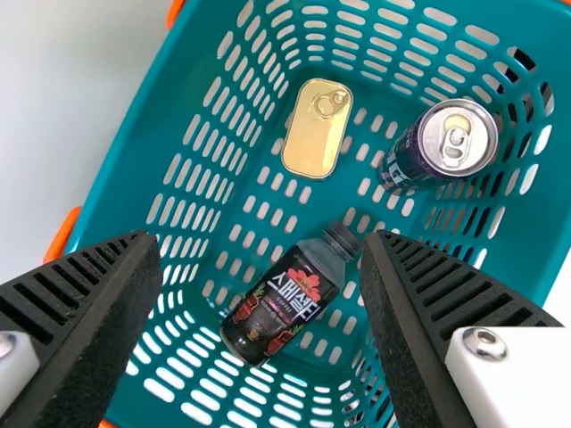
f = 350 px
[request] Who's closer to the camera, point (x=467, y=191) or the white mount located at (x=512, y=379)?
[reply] the white mount located at (x=512, y=379)
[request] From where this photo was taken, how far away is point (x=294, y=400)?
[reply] around 326 millimeters
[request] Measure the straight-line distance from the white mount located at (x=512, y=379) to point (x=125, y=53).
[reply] around 347 millimeters
